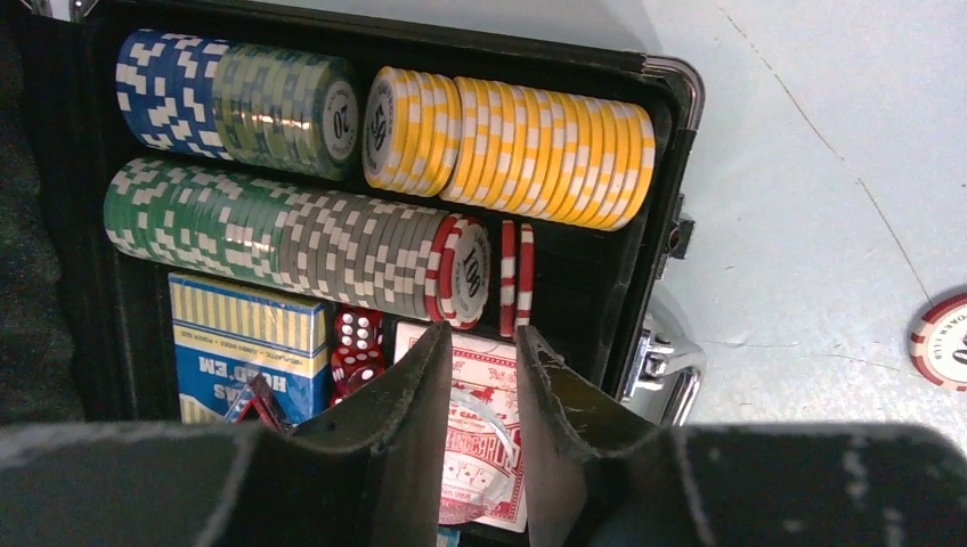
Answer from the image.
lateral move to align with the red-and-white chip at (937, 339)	6.6 inches to the right
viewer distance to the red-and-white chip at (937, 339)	7.0 inches
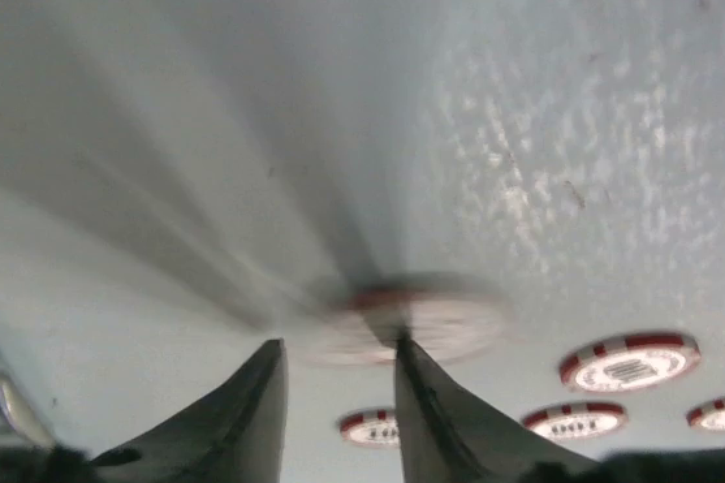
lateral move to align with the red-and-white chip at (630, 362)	3.4 inches to the right
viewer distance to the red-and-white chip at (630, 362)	6.5 inches
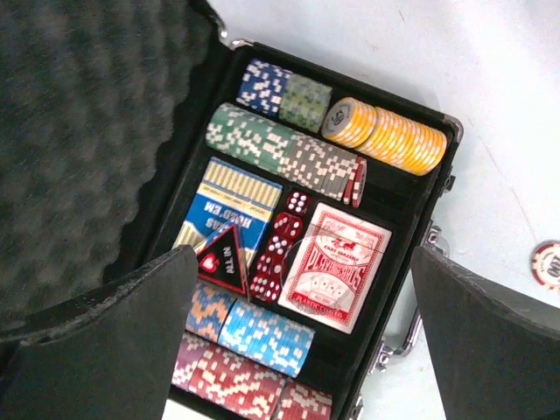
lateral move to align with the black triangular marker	2.6 inches to the left
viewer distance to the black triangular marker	12.0 inches
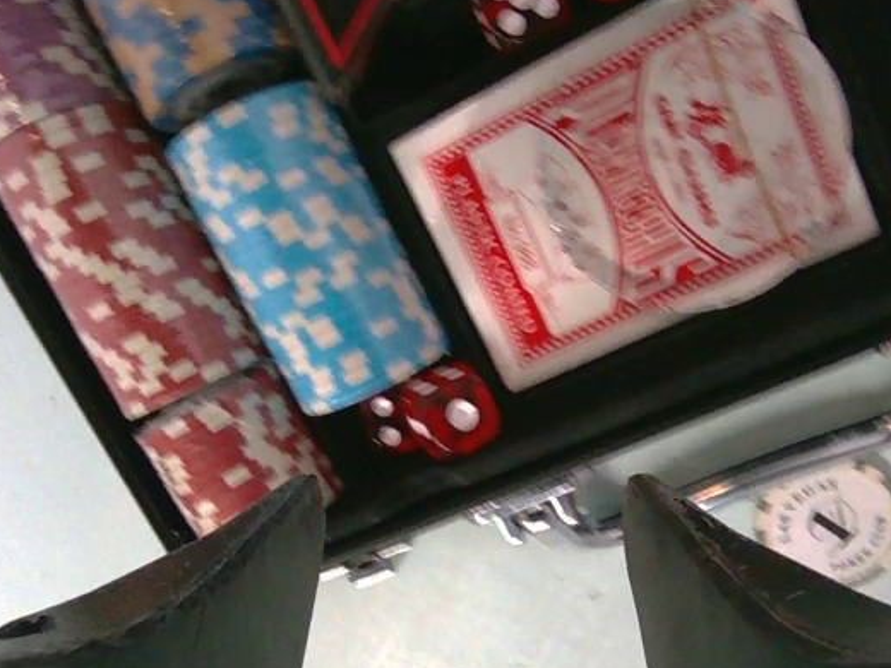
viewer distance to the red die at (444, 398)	6.9 inches
